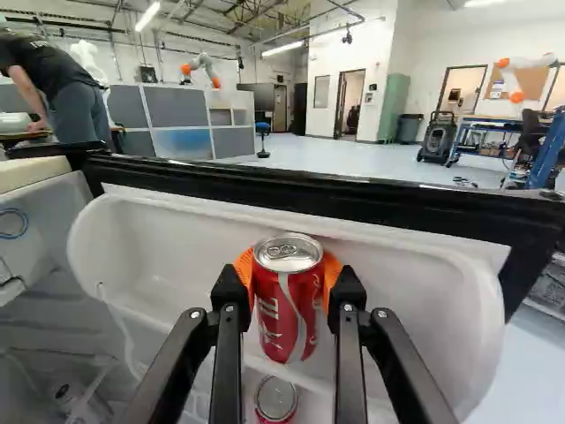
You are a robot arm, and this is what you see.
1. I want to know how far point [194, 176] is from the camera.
About 216 mm.
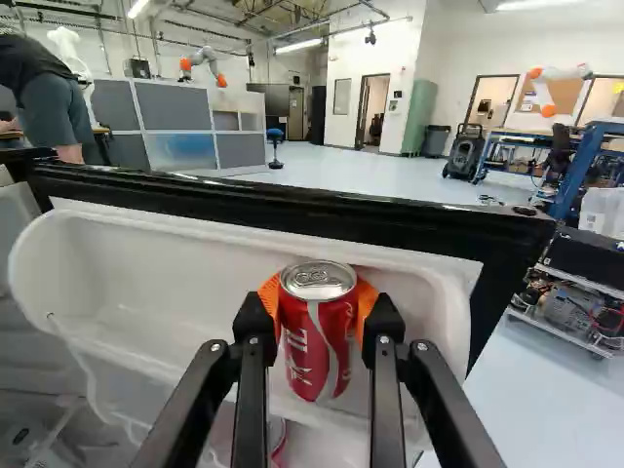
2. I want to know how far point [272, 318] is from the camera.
About 137 mm.
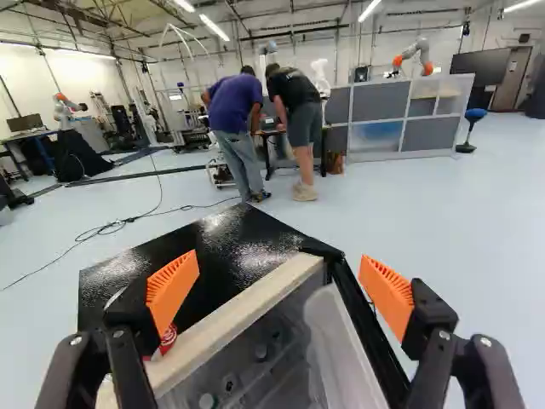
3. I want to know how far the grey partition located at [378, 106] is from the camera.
About 3206 mm.
